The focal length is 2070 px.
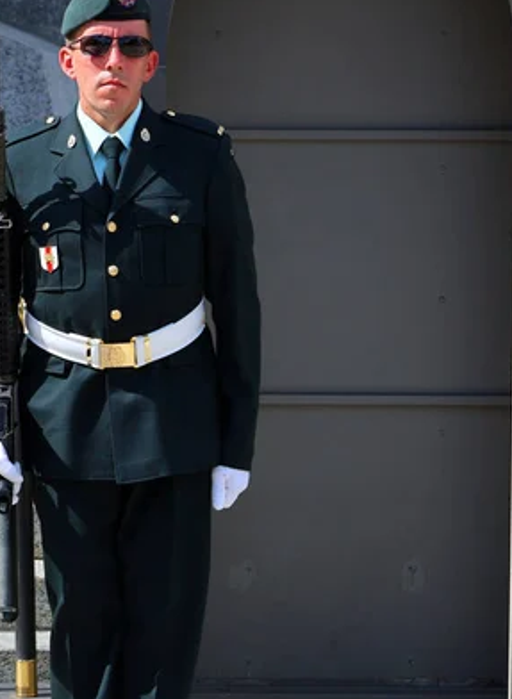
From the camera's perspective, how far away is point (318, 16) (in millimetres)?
5671

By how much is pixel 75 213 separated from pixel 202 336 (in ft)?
1.32

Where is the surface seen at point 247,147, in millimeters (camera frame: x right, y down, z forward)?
(-25, -560, 5721)

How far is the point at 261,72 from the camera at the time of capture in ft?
18.7

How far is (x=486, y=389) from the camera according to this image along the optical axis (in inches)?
229

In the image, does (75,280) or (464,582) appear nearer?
(75,280)

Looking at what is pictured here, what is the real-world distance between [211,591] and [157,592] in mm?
1206

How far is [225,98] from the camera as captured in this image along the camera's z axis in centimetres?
570

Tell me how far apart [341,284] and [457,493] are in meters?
0.68

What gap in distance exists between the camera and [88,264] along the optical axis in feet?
14.9

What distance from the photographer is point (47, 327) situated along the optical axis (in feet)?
15.1

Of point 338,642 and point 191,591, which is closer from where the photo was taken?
point 191,591

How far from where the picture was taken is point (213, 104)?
5.71m

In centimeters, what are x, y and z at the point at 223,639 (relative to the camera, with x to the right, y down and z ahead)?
(-9, 82, 587)

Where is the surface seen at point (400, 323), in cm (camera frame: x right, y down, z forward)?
(41, -7, 580)

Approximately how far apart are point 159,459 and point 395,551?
4.99ft

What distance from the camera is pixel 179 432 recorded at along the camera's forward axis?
4.54 m

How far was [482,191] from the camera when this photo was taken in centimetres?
576

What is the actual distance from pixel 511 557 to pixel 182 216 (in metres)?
1.50

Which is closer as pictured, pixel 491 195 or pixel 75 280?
pixel 75 280

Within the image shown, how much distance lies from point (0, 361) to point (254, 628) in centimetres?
160
